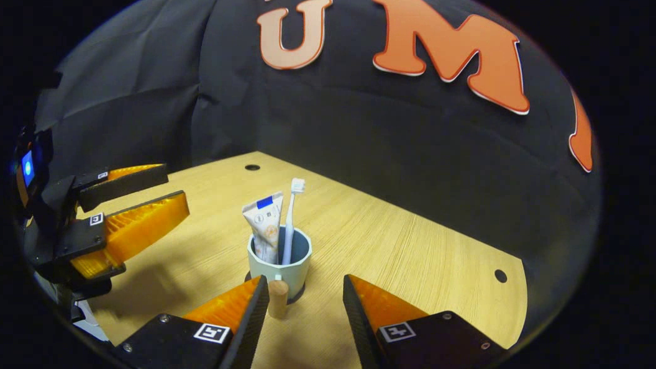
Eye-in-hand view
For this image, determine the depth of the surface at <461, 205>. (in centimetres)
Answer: 49.7 cm
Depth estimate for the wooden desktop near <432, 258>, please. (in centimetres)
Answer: 39.7 cm
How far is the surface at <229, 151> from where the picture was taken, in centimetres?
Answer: 91.0 cm
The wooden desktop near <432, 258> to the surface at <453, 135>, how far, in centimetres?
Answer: 36.4 cm
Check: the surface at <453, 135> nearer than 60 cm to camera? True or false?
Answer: true
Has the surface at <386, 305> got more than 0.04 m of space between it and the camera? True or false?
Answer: true
